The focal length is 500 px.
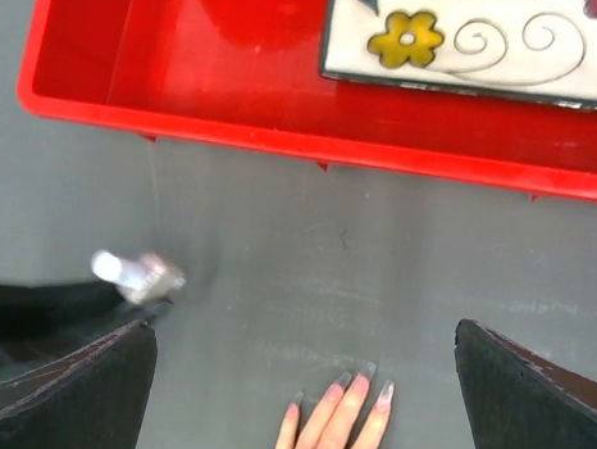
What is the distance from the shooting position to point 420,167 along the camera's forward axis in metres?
0.286

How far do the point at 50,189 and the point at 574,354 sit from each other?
1.435 ft

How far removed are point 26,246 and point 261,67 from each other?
0.849 ft

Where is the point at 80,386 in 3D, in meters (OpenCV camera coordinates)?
(-0.044, 0.032, 0.099)

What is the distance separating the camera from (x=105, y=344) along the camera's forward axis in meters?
0.118

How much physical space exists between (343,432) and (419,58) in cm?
26.1

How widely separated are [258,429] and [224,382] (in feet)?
0.142

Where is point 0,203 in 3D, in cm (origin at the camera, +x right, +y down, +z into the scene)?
(-26.8, -1.9, 46.2)

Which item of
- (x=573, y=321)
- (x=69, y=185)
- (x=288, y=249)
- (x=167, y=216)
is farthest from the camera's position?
(x=69, y=185)

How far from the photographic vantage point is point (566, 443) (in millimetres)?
81

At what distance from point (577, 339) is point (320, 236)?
0.190 m

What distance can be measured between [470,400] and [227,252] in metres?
0.287

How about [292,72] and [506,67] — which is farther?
[292,72]

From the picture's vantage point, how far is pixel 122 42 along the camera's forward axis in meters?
0.439

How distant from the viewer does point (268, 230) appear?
39.0 centimetres

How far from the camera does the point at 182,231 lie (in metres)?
0.410

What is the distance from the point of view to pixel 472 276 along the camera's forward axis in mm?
345

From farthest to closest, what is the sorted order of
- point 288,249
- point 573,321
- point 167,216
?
1. point 167,216
2. point 288,249
3. point 573,321

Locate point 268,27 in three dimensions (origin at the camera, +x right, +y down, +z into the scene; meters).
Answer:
(-0.023, -0.155, 0.409)

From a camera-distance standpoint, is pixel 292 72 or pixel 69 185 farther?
pixel 69 185

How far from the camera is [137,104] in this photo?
0.432 meters

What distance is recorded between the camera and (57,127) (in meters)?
0.455

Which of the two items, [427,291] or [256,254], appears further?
[256,254]
